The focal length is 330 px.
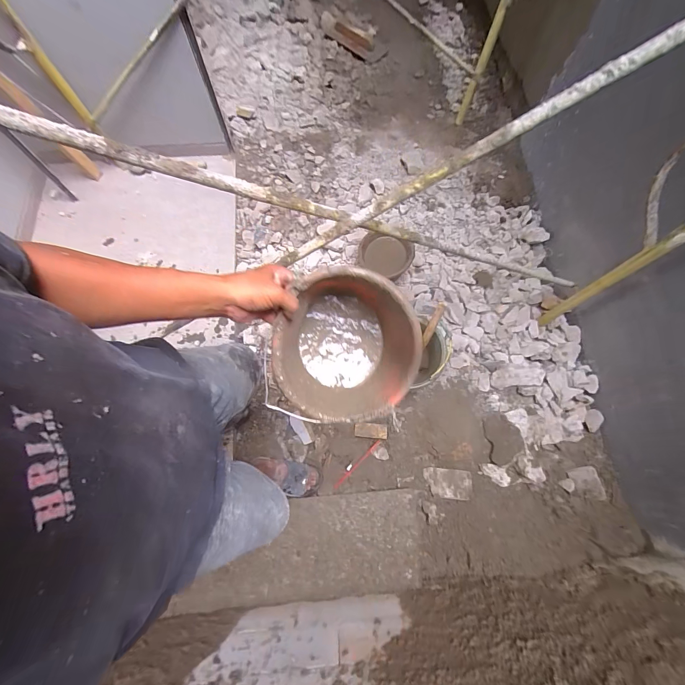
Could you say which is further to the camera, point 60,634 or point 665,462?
point 665,462

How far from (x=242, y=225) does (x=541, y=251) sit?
1.51 metres

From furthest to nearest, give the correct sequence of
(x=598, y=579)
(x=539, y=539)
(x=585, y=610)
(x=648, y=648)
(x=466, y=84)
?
1. (x=466, y=84)
2. (x=539, y=539)
3. (x=598, y=579)
4. (x=585, y=610)
5. (x=648, y=648)

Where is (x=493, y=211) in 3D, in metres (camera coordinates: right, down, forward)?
(0.777, -0.677, 1.709)

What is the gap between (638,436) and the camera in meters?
1.23

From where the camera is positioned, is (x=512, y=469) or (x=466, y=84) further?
(x=466, y=84)

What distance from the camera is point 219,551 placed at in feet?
1.83

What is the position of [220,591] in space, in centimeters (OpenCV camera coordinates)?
(-42.0, 86.2, 114.4)

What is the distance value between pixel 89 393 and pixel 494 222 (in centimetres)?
183.5

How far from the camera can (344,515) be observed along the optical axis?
1216 mm

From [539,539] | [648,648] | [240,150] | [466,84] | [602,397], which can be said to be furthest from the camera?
[466,84]

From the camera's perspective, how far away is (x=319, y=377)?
0.63 metres

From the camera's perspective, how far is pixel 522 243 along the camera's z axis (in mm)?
1653

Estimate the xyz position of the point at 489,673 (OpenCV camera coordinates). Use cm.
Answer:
(31.4, 70.7, 70.8)

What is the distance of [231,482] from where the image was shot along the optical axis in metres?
0.64

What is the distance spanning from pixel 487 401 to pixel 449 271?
0.63 metres

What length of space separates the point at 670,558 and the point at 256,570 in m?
1.43

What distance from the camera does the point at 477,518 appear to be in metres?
1.26

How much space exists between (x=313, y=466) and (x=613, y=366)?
4.225 feet

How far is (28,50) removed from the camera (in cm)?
128.0

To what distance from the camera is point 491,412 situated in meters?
1.40

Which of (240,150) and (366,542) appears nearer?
(366,542)

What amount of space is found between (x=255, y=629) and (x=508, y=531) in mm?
931
